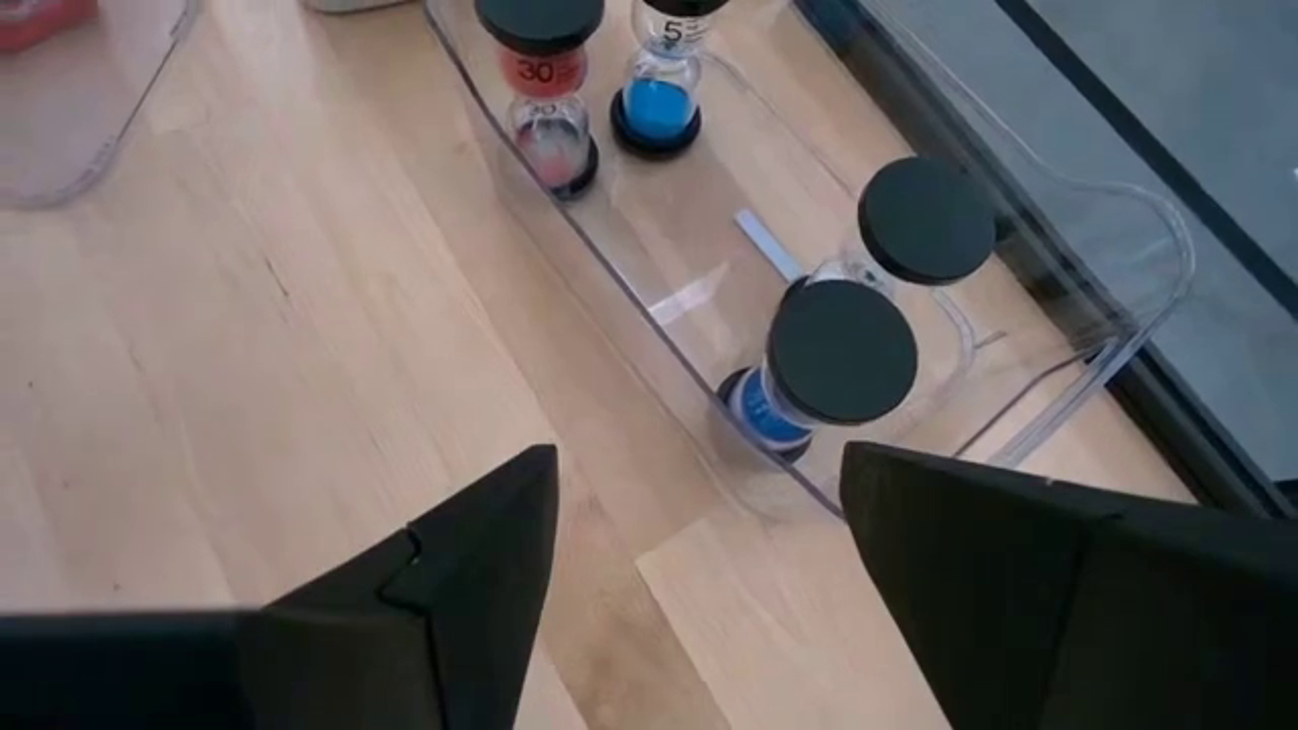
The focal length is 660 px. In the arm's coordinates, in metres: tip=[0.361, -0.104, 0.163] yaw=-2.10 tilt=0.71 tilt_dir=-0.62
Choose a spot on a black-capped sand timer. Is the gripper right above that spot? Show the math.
Black-capped sand timer: at (538, 29)
Spot straight below the gripper: (639, 549)
Error right in the image ~ -0.043 m
Error up in the image ~ 0.165 m
Image right, in the arm's axes = (cos(yaw), sin(yaw)) = (cos(-2.10), sin(-2.10)) = (-0.505, -0.863)
Image up, in the arm's axes = (-sin(yaw), cos(yaw)) = (0.863, -0.505)
Move = error right * image right + error up * image up = -0.043 * (-0.505, -0.863) + 0.165 * (0.863, -0.505) = (0.164, -0.046) m
Target = tip + move = (0.361, -0.104) + (0.164, -0.046) = (0.525, -0.150) m
Length of the move = sqrt(0.164**2 + (-0.046)**2) = 0.170 m
Lined up (within 0.02 m)? 0.170 >= 0.02, so no
